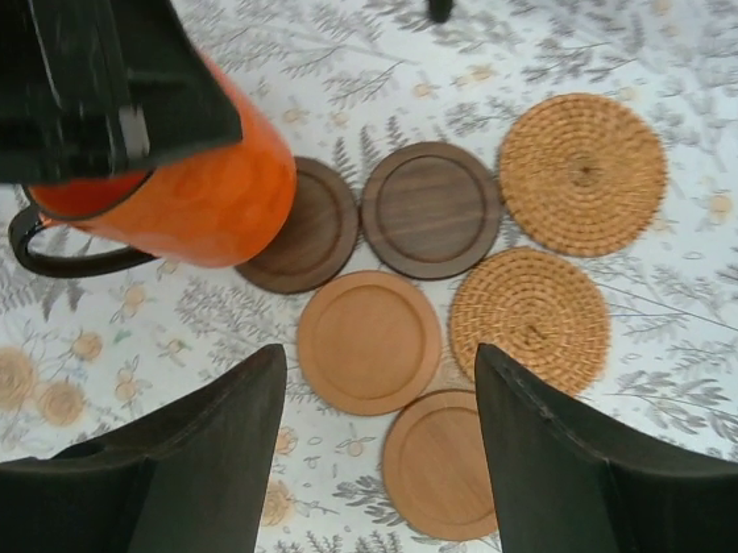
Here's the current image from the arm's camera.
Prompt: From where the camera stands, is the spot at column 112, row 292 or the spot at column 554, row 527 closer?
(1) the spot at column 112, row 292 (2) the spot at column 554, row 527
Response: 2

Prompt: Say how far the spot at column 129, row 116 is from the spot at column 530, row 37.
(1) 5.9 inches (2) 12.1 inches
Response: 2

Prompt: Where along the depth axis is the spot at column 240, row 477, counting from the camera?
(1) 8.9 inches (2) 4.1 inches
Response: 2

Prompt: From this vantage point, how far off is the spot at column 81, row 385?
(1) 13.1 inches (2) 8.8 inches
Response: 1

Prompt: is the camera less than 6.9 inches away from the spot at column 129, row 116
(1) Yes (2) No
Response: 1

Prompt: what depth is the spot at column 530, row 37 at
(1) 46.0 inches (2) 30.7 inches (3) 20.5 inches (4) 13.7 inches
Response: 4

